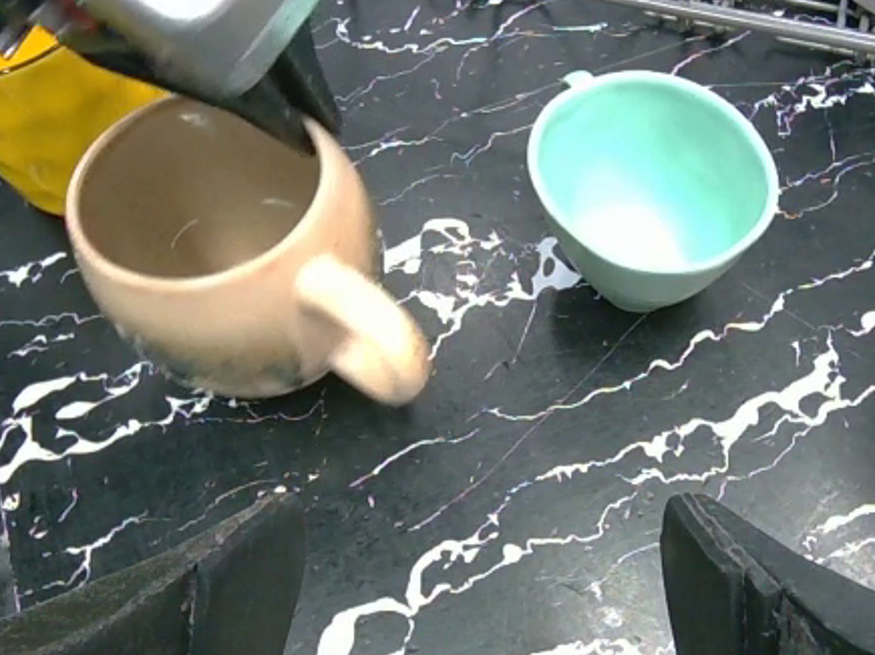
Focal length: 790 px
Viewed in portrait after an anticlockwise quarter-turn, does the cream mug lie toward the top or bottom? bottom
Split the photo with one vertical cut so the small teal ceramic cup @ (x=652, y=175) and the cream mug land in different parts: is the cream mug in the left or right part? left
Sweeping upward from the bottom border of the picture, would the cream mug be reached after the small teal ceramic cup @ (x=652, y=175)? no
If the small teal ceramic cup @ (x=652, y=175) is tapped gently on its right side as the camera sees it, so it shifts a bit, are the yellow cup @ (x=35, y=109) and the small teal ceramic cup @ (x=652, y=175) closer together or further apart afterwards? closer together
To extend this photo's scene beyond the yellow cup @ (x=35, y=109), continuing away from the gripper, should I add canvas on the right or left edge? left
